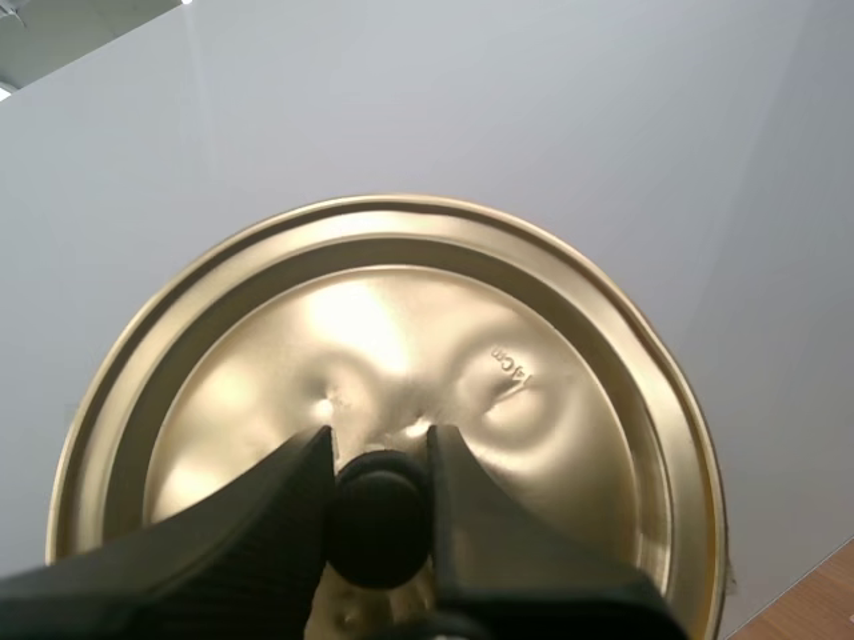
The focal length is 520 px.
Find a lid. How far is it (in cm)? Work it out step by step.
Position in the image: (380, 319)
Edge pixels: (106, 362), (708, 434)
Apparent size = sqrt((708 - 106)^2 + (434 - 362)^2) = 606 px
Actual size: about 16.3 cm
Depth = focal length * actual size / apparent size = 520 * 16.3 / 606 = 14.0 cm
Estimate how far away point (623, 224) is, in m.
0.47
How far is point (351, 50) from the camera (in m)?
0.42
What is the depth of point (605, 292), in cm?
14.0
